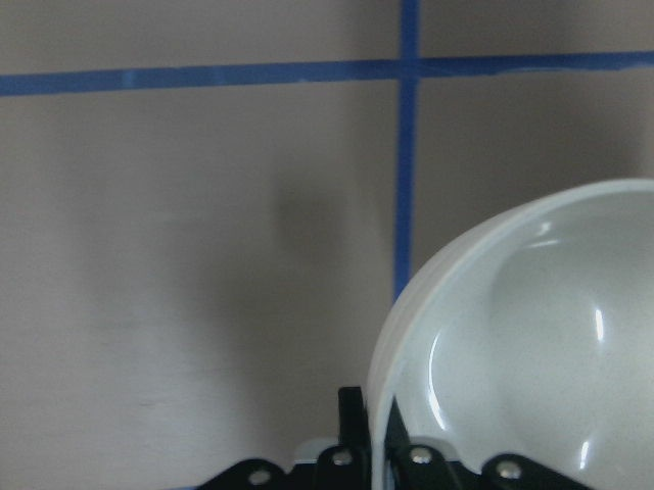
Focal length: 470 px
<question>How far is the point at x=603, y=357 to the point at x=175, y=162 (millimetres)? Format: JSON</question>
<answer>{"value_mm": 218}</answer>
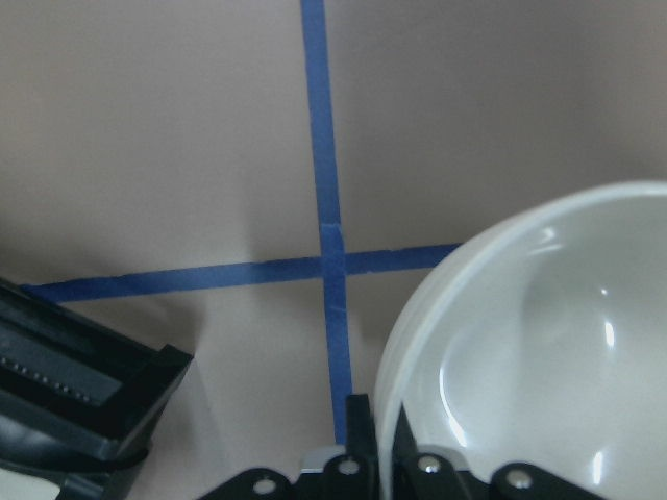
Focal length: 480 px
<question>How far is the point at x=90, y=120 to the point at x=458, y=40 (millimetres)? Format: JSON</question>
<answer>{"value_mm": 161}</answer>
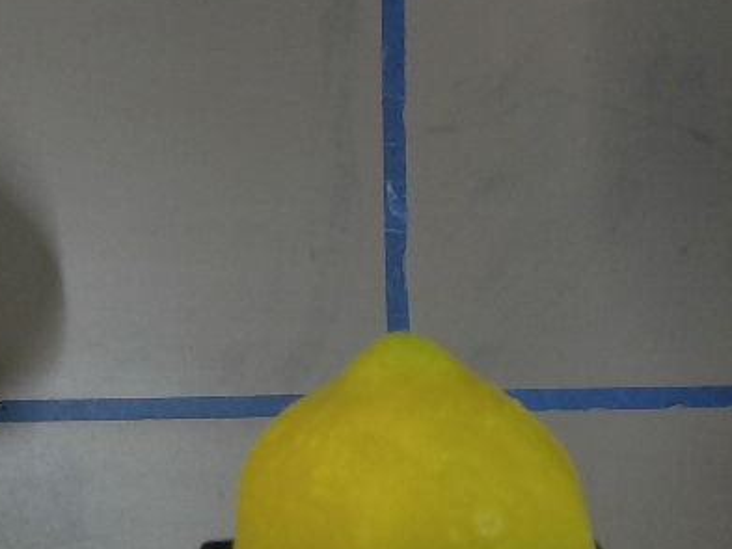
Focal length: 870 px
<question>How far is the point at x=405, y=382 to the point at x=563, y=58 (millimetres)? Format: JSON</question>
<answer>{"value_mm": 266}</answer>
